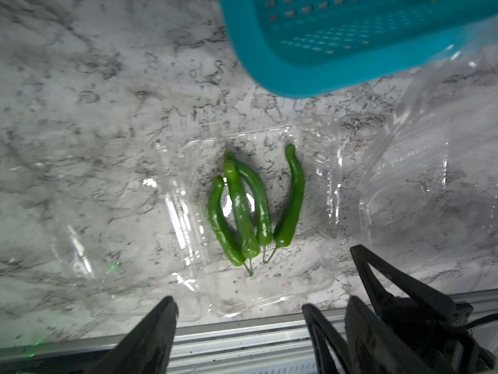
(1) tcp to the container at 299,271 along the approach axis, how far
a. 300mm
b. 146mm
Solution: b. 146mm
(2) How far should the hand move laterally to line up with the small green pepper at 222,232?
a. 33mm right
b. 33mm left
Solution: b. 33mm left
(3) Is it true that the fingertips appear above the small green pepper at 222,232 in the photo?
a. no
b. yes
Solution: a. no
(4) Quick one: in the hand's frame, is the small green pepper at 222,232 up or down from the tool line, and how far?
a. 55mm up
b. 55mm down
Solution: b. 55mm down
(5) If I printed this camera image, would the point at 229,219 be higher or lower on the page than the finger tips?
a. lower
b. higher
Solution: b. higher
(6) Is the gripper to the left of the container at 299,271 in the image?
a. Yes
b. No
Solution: a. Yes
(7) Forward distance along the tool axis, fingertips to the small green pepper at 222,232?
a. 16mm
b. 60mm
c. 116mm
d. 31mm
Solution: c. 116mm
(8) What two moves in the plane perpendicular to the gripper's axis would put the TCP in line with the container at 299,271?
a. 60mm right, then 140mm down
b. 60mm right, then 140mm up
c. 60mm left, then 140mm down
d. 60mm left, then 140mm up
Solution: a. 60mm right, then 140mm down
